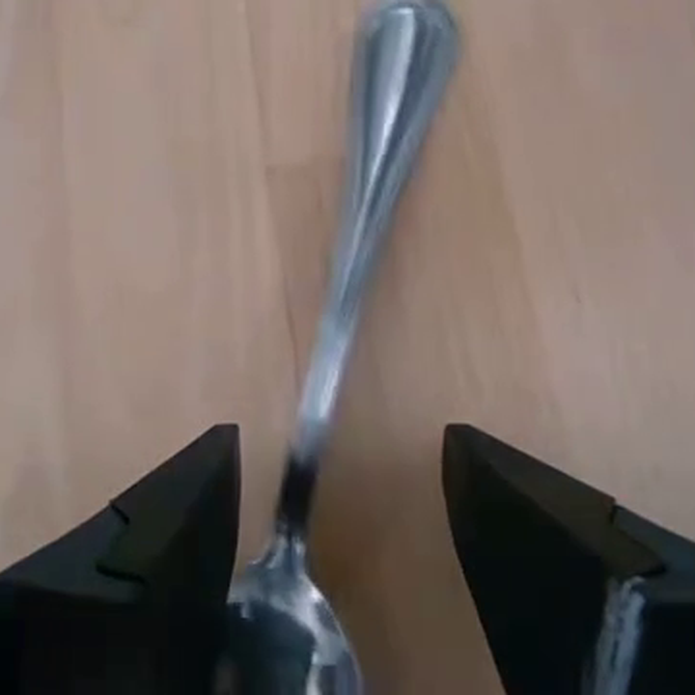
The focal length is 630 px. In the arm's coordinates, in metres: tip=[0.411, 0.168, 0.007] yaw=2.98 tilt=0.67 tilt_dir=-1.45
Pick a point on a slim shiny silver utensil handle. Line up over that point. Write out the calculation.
Slim shiny silver utensil handle: pixel (404, 56)
Where the gripper would land: (354, 454)
Offset right in the image ≈ 0.013 m
Offset up in the image ≈ 0.080 m
Image right, in the arm's axes = (cos(yaw), sin(yaw)) = (cos(2.98), sin(2.98)) = (-0.987, 0.161)
Image up, in the arm's axes = (-sin(yaw), cos(yaw)) = (-0.161, -0.987)
Move = offset right × image right + offset up × image up = 0.013 × (-0.987, 0.161) + 0.080 × (-0.161, -0.987) = (-0.026, -0.077) m
Target = tip + move = (0.411, 0.168) + (-0.026, -0.077) = (0.385, 0.091) m
Distance to move = √((-0.026)² + (-0.077)²) = 0.081 m
Already lined up (within 0.02 m)? 0.081 ≥ 0.02, so no
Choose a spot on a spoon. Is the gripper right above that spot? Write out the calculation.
Spoon: pixel (288, 657)
Where the gripper would land: (354, 454)
Offset right in the image ≈ -0.011 m
Offset up in the image ≈ -0.034 m
Image right, in the arm's axes = (cos(yaw), sin(yaw)) = (cos(2.98), sin(2.98)) = (-0.987, 0.161)
Image up, in the arm's axes = (-sin(yaw), cos(yaw)) = (-0.161, -0.987)
Move = offset right × image right + offset up × image up = -0.011 × (-0.987, 0.161) + (-0.034) × (-0.161, -0.987) = (0.016, 0.032) m
Target = tip + move = (0.411, 0.168) + (0.016, 0.032) = (0.427, 0.200) m
Distance to move = √(0.016² + 0.032²) = 0.036 m
Lined up (within 0.02 m)? 0.036 ≥ 0.02, so no
